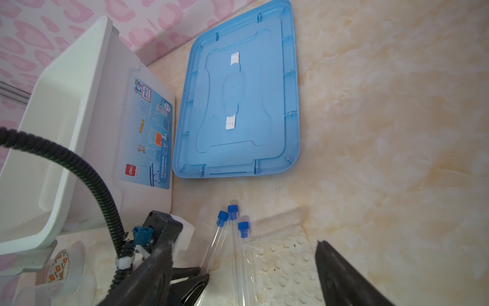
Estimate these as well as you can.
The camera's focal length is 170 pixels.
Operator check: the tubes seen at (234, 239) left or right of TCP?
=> left
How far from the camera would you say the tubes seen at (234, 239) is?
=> 26.1 cm
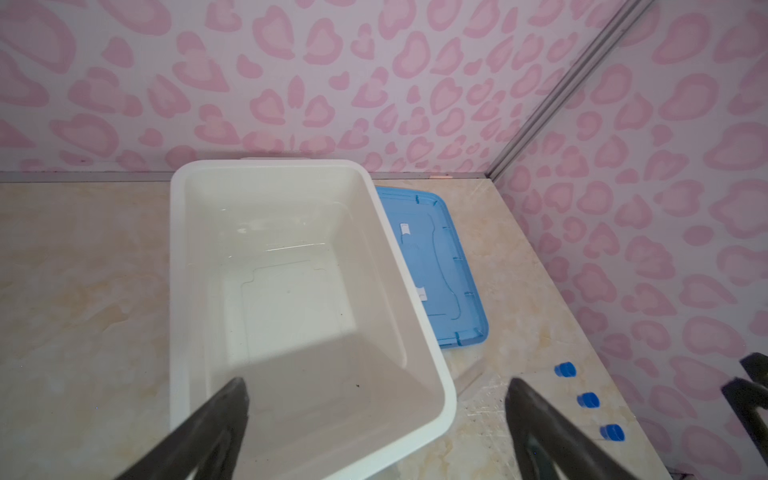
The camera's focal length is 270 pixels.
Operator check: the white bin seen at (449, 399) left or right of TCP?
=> right
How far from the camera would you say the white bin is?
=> 26.4 cm
